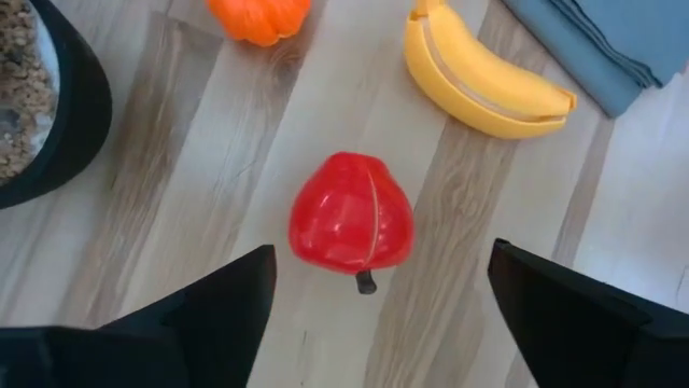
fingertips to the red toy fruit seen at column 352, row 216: 3.5 cm
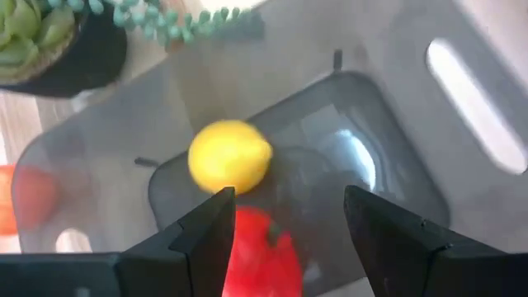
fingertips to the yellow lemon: 4.4 cm
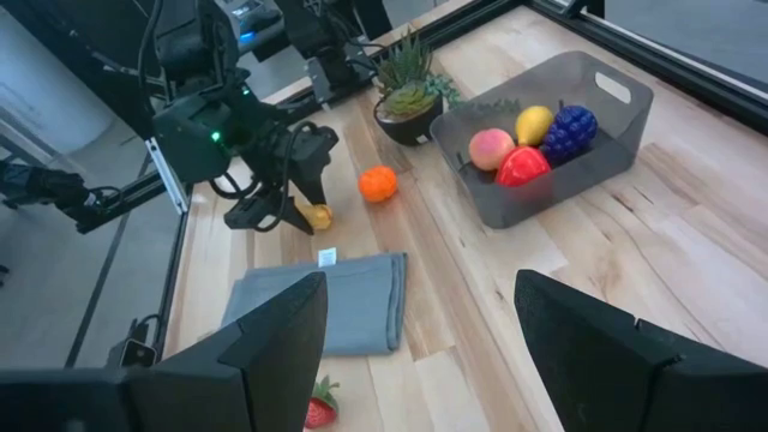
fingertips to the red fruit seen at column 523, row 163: 33.1 cm
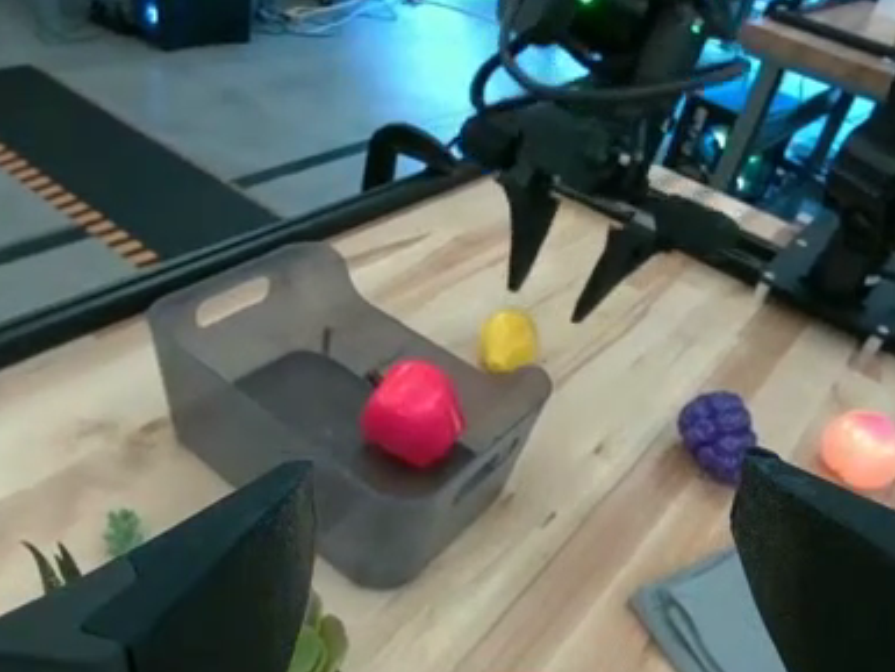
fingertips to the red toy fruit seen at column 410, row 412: 31.9 cm
